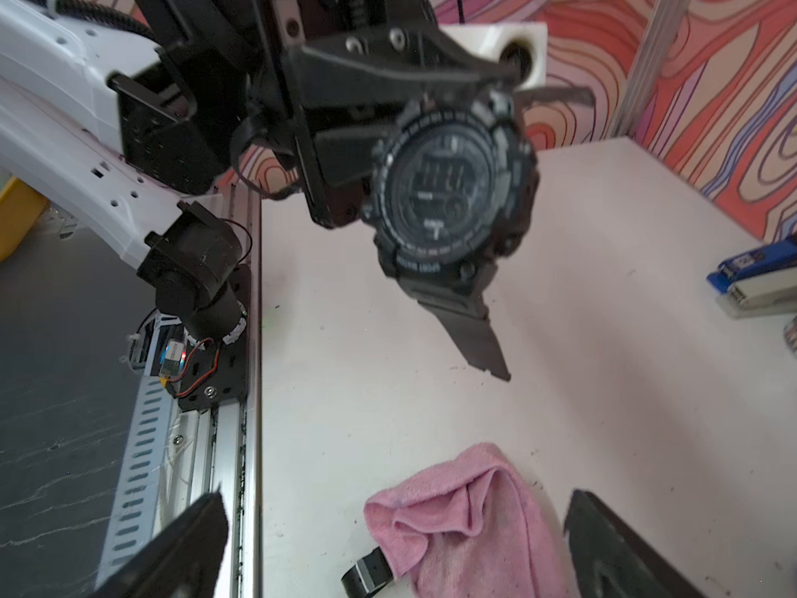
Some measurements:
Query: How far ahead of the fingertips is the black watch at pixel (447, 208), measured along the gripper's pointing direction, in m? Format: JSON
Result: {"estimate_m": 0.050}
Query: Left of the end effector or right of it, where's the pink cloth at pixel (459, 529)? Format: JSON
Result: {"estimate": "right"}
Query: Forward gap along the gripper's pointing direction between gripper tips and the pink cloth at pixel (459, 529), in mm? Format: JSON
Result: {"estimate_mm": 120}
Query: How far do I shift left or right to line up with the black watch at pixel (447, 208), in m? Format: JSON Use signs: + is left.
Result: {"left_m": -0.013}
